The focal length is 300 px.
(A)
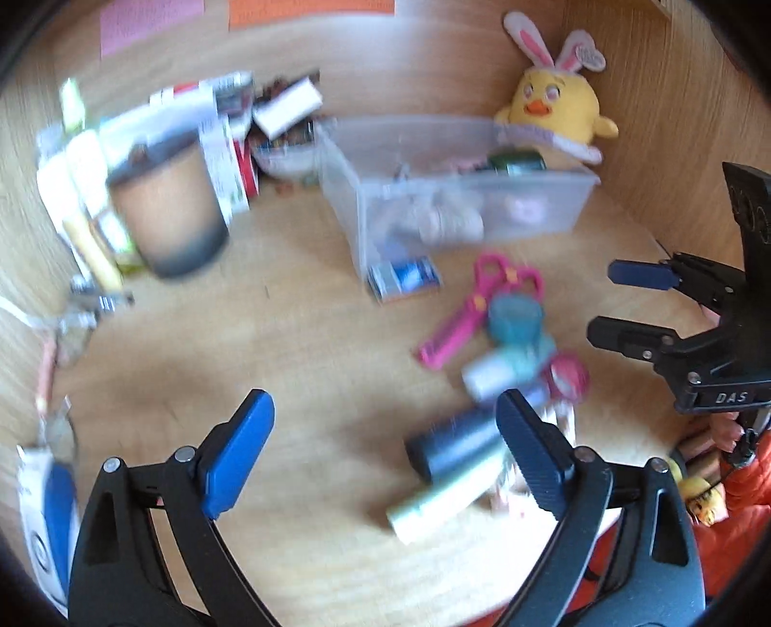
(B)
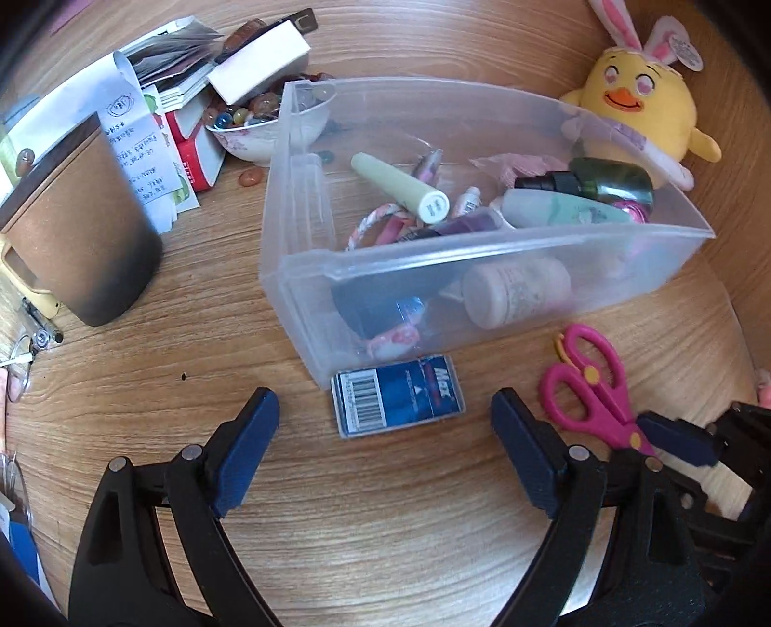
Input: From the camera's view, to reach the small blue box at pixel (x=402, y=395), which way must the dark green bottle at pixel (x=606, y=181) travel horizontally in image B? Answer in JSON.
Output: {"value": "left"}
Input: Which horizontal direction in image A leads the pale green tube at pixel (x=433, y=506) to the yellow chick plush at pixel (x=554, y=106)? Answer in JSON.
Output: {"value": "right"}
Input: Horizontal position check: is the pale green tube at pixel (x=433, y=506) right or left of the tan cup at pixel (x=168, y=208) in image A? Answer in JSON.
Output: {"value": "right"}
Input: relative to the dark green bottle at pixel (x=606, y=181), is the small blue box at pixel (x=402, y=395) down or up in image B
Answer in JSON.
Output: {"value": "down"}
